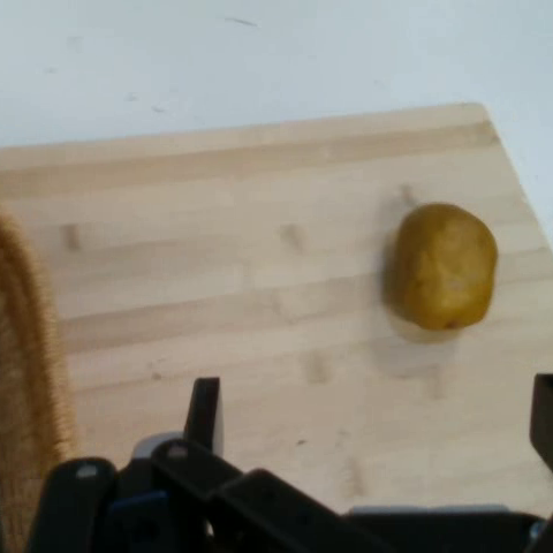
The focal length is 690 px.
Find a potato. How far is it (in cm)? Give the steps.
Position in the image: (441, 265)
Edge pixels: (431, 331), (449, 204)
Size in pixels = √((449 − 431)² + (331 − 204)²) = 128 px
Physical size ≈ 8.7 cm
Depth = focal length × physical size / size in pixels = 690 × 8.7 / 128 = 46.9 cm
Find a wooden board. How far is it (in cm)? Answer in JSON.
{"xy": [255, 289], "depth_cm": 47.7}
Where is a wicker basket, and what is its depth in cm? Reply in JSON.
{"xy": [2, 347], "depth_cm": 40.6}
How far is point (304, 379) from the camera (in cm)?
45.2
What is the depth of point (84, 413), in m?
0.42
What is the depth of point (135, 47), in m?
0.58
